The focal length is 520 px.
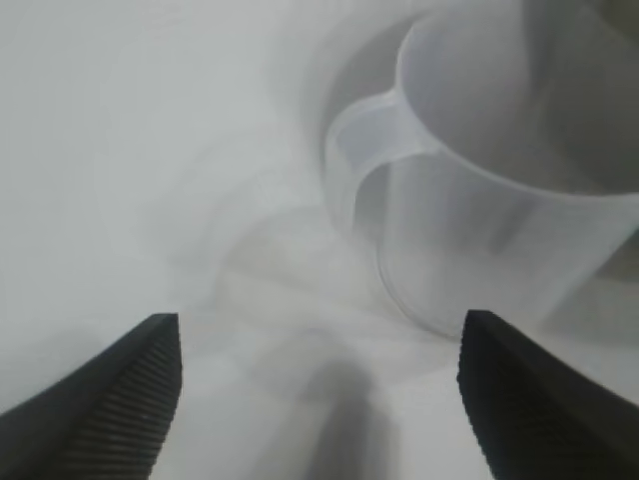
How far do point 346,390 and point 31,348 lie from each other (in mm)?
114

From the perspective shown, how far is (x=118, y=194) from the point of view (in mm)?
226

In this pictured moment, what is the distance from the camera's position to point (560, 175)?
0.228 meters

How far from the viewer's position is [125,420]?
0.093 m

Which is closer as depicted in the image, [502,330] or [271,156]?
[502,330]

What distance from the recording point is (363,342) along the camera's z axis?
0.184 metres

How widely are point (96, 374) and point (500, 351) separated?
0.244 ft

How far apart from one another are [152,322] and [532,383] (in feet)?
0.252

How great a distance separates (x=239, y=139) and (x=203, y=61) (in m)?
0.064

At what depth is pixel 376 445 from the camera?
0.164 m

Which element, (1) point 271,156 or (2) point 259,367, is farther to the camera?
(1) point 271,156

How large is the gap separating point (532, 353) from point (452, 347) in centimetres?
8.8

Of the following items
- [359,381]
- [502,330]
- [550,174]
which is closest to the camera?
[502,330]

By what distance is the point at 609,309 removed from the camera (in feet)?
0.622

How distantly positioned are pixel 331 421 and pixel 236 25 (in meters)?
0.226

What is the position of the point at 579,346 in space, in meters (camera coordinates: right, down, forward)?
(0.089, 0.042, 0.182)

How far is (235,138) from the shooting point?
244 millimetres

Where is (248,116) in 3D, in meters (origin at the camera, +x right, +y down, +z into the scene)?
(-0.038, -0.054, 0.253)

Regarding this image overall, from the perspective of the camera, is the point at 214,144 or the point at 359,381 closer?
the point at 359,381

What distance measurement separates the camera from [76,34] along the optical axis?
294 millimetres

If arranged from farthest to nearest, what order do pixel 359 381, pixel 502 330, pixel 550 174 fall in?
pixel 550 174 → pixel 359 381 → pixel 502 330

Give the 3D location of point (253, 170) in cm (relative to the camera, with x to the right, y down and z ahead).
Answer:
(-3.3, -2.5, 23.2)

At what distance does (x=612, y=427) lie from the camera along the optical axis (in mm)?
73
